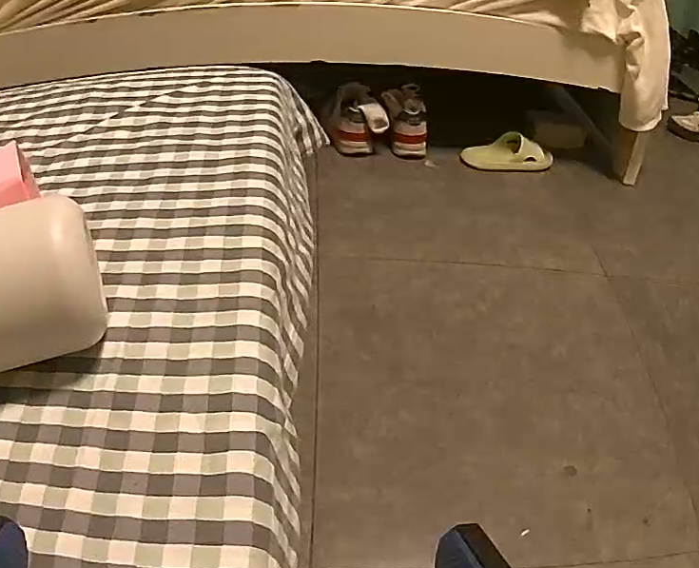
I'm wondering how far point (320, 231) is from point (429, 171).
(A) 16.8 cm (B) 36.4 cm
B
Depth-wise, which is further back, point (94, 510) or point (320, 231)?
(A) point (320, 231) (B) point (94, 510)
A
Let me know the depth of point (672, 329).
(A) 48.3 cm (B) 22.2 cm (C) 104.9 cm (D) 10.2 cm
C
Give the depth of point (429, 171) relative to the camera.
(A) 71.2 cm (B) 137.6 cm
B
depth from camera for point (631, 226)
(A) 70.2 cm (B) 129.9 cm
B
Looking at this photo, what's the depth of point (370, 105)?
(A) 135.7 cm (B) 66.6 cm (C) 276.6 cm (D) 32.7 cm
A
